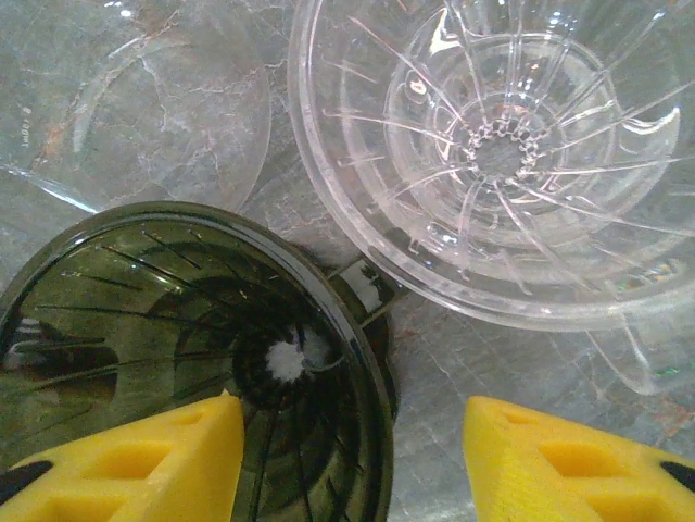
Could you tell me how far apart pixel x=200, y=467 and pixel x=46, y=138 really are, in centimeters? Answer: ~20.6 cm
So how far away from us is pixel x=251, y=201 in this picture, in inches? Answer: ~7.1 in
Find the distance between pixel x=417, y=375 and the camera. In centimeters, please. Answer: ~16.4 cm
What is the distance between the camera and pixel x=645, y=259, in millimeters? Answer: ~148 mm
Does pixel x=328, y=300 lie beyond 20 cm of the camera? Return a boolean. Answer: False
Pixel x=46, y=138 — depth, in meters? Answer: ~0.205 m
